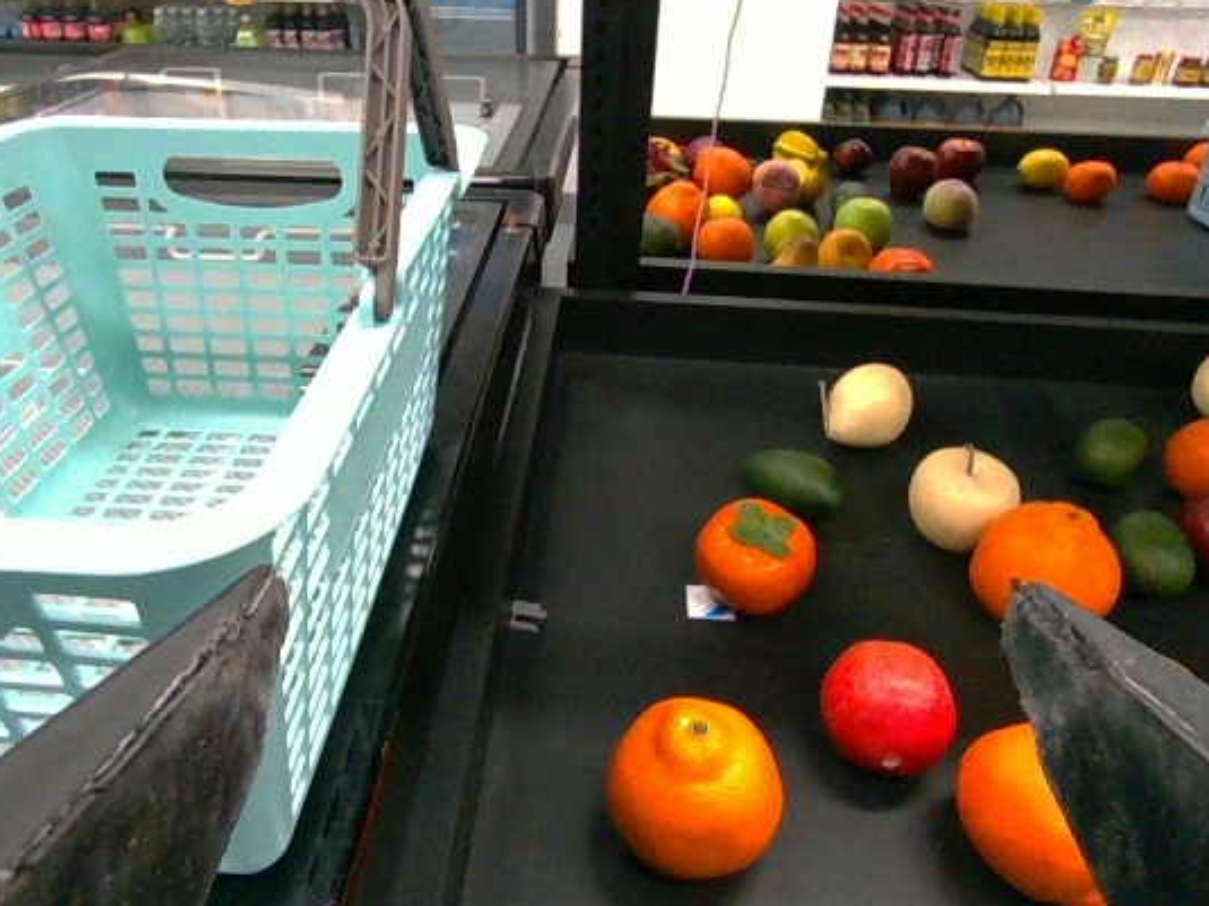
Q: How wide must the gripper open to fit around the orange at pixel <692, 782>? Roughly is fine.
A: 0.09 metres
Q: Give me the depth of the teal basket at pixel <129, 394>. Roughly is fine.
A: 0.56 metres
Q: Checking: how far is the orange at pixel <692, 782> from my camera right now? Roughly is fine.
A: 0.46 metres
